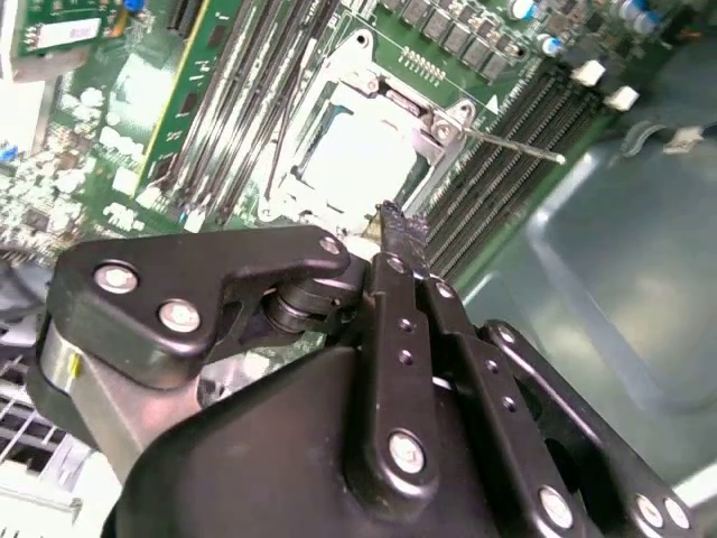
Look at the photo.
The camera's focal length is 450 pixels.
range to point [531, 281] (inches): 8
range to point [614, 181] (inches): 8
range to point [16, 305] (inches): 10
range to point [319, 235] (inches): 5
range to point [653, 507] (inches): 3
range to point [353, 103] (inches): 8
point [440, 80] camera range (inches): 8
